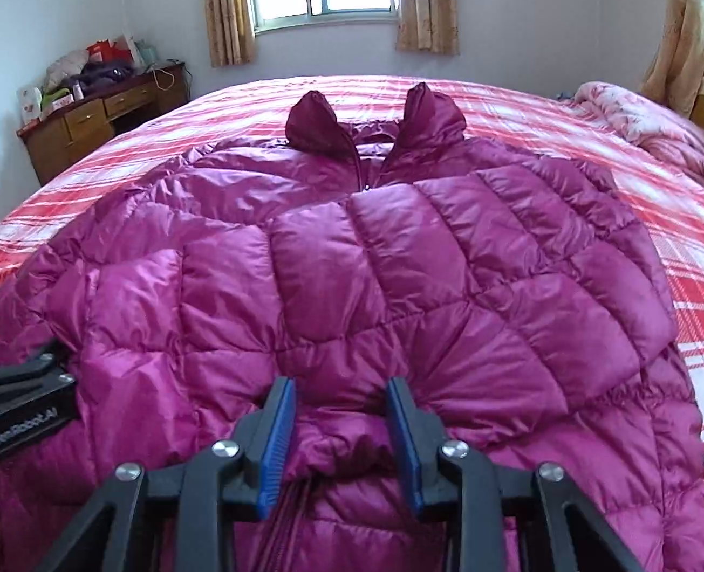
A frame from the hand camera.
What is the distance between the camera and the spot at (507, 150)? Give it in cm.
27.3 centimetres
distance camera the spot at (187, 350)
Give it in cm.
12.2 centimetres
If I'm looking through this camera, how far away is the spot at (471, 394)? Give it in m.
0.109 metres
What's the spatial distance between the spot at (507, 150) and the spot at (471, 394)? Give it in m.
0.259 metres
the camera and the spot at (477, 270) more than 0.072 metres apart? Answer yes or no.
yes
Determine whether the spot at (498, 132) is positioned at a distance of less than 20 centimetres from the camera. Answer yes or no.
no
